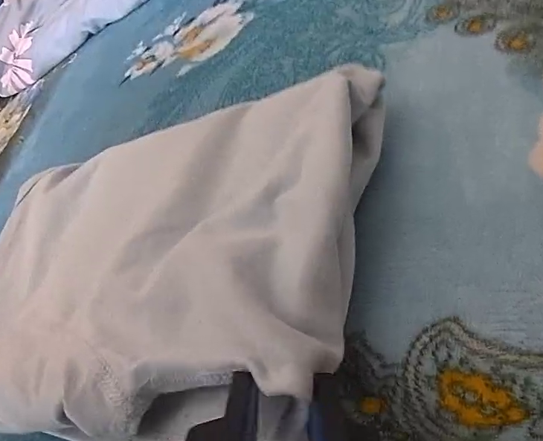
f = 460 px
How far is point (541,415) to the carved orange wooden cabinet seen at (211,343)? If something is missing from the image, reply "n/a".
n/a
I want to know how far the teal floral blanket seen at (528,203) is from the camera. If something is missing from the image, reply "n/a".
roughly 14.2 cm
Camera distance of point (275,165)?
roughly 17.6 cm
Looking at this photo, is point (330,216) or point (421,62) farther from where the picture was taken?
point (421,62)
